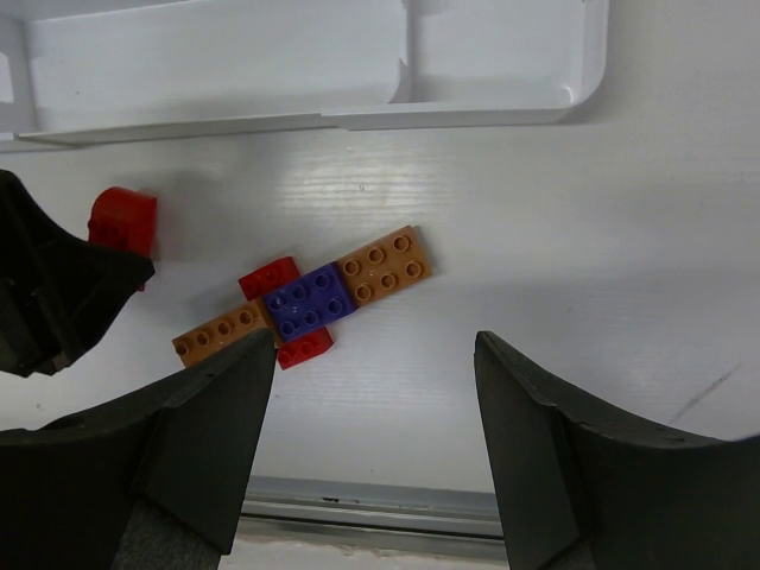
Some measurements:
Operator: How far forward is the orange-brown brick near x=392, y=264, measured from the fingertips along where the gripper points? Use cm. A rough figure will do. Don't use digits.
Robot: Ten centimetres
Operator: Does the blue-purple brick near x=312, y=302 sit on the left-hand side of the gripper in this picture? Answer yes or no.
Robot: Yes
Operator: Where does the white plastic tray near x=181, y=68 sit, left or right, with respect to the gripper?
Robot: Left
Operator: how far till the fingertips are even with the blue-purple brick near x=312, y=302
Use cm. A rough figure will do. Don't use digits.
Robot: Eight centimetres
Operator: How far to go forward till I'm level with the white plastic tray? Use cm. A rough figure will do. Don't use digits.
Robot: Twenty-one centimetres
